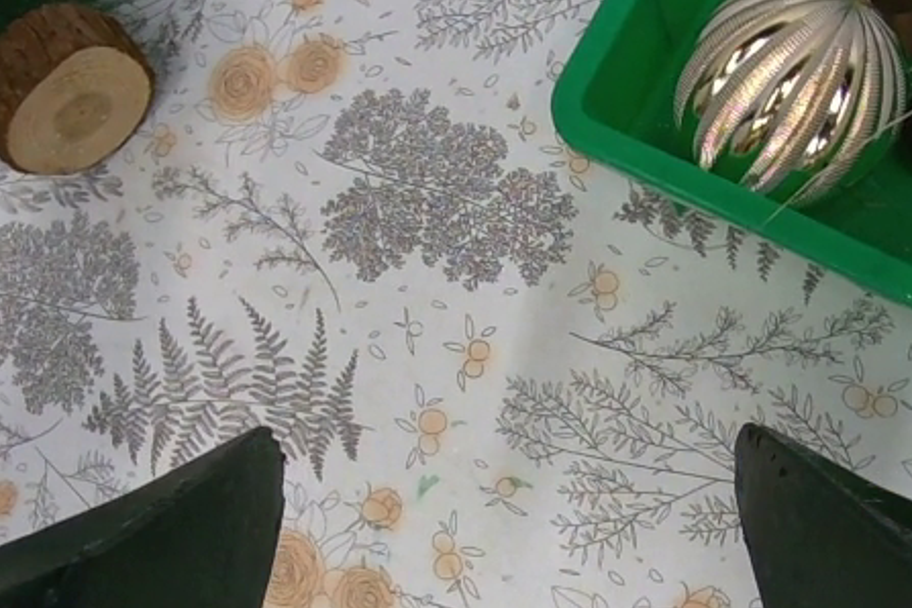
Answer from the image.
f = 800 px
Question: Suppose another picture is butted against this photo's right edge. Is the ribbed silver bauble nearer that shared border than the opposite edge?
Answer: yes

Question: After a horizontal flip of this frame, like a selfie preview, where would the ribbed silver bauble appear: right or left?
Answer: left

